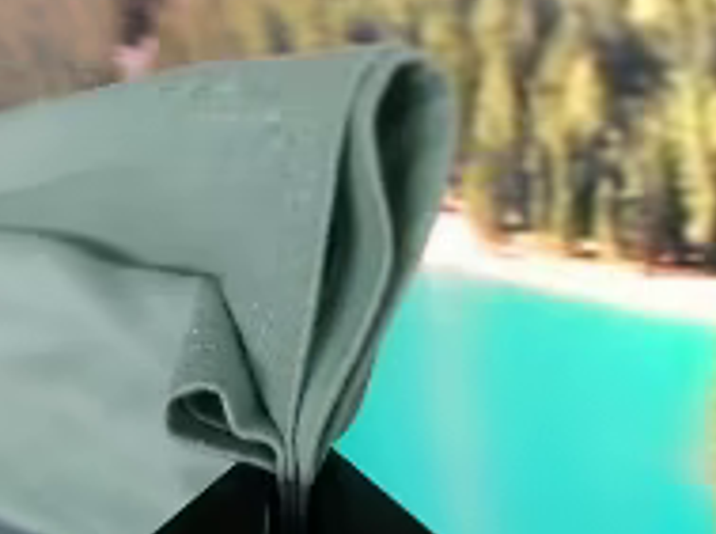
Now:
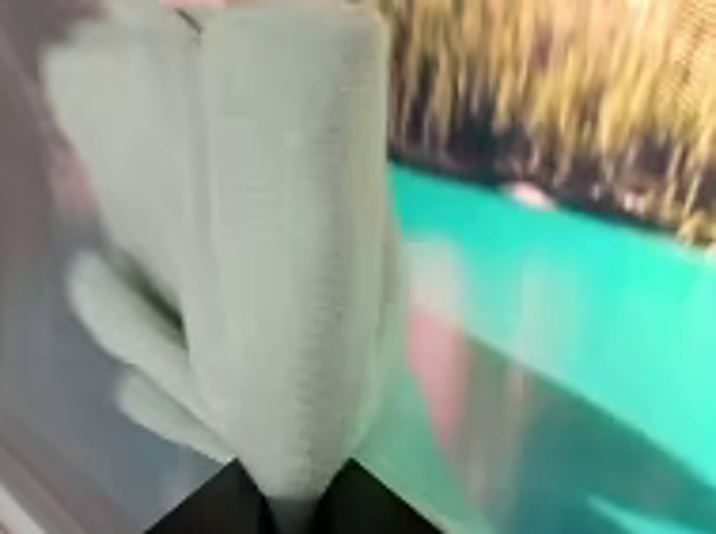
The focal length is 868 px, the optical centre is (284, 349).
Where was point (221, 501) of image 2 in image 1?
on the gripper
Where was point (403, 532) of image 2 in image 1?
on the gripper
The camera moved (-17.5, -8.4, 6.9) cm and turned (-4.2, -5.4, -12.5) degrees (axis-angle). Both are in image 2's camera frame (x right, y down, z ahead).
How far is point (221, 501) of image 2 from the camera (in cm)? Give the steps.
In image 1: it moves with the camera, so can't triangulate
Depth ≈ 16.3 cm
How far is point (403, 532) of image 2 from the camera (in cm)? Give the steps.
In image 1: it moves with the camera, so can't triangulate
Depth ≈ 15.0 cm
